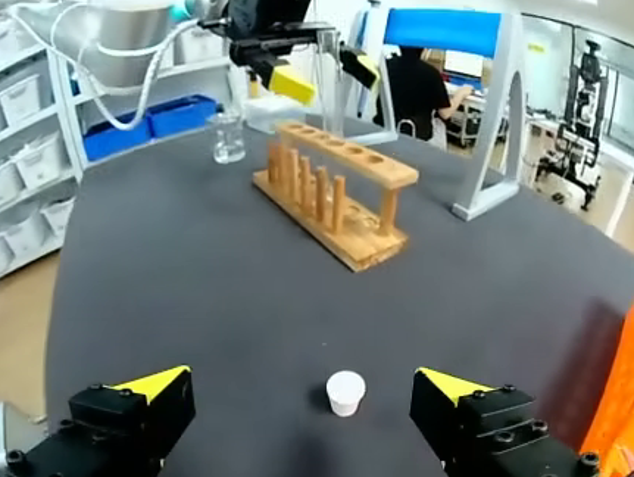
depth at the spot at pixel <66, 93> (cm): 118.5
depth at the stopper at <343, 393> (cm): 15.6
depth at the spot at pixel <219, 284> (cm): 27.0
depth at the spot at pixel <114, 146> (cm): 146.9
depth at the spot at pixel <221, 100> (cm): 224.4
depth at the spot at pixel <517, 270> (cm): 27.5
